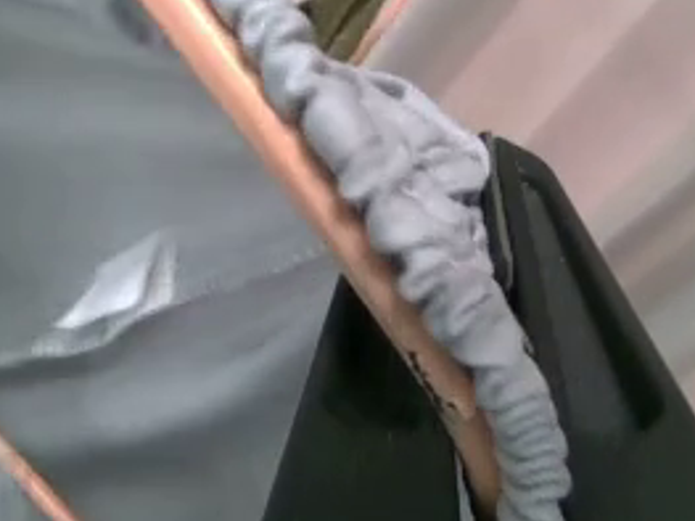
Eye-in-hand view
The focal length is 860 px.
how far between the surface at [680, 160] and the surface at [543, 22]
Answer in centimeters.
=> 26.3 cm.
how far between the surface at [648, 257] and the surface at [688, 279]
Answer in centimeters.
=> 5.8 cm.
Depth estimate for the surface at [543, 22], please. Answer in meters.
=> 1.140 m.
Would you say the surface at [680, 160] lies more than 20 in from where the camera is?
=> Yes.
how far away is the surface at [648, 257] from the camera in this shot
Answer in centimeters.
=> 114.3 cm.
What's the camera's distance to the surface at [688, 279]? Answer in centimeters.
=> 112.0 cm.
